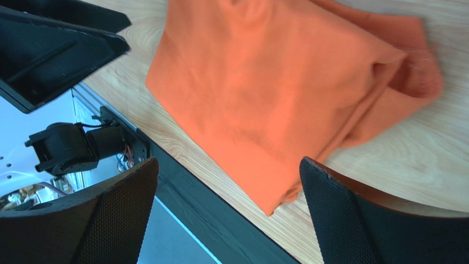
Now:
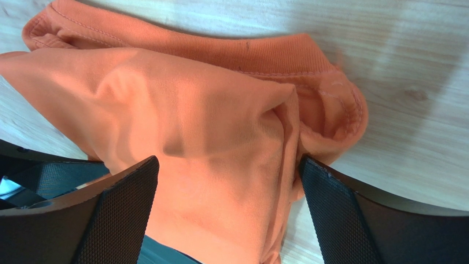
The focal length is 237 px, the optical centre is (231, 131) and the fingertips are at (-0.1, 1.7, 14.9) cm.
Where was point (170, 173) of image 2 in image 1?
[252, 95]
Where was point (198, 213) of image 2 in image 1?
[259, 134]
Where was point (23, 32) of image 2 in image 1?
out of view
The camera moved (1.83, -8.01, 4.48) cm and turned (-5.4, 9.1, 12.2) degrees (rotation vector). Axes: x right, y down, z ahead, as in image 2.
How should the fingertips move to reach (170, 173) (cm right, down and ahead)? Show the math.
Match in image 1: (252, 95)
Lens distortion: small
Without the rotation = (252, 95) rotated by (5.4, -9.1, -12.2) degrees = (204, 72)
Parallax in y = 72 - 173 = -101 px
Pixels from centre = 72 - 131 = -59 px
Depth = (focal length * move down - pixels from centre * move ahead) / parallax = (237 * (-8.01) - (-59) * 4.48) / (-101) = (-1898.37 - (-264.32)) / (-101) = -1634.05 / (-101) = 16.2 cm
Right of the camera = (x - centre x) * depth / focal length = (170 - 231) * 16.2 / 237 = -4.2 cm
Down from the camera = (y - centre y) * depth / focal length = (173 - 131) * 16.2 / 237 = 2.9 cm
Offset = (right, down, depth) - fingertips = (-4.2, 2.9, 16.2) - (-0.1, 1.7, 14.9) = (-4.1, 1.2, 1.3) cm
If I closed now, would that point be between the fingertips? maybe
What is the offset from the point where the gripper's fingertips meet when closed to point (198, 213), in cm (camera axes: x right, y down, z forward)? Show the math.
Match in image 1: (259, 134)
Lens distortion: small
Without the rotation = (259, 134) rotated by (5.4, -9.1, -12.2) degrees = (219, 110)
Parallax in y = 110 - 213 = -103 px
Pixels from centre = 110 - 131 = -21 px
Depth = (focal length * move down - pixels from centre * move ahead) / parallax = (237 * (-8.01) - (-21) * 4.48) / (-103) = (-1898.37 - (-94.08)) / (-103) = -1804.29 / (-103) = 17.5 cm
Right of the camera = (x - centre x) * depth / focal length = (198 - 231) * 17.5 / 237 = -2.4 cm
Down from the camera = (y - centre y) * depth / focal length = (213 - 131) * 17.5 / 237 = 6.1 cm
Offset = (right, down, depth) - fingertips = (-2.4, 6.1, 17.5) - (-0.1, 1.7, 14.9) = (-2.3, 4.4, 2.6) cm
If I closed now, would that point be between the fingertips? no
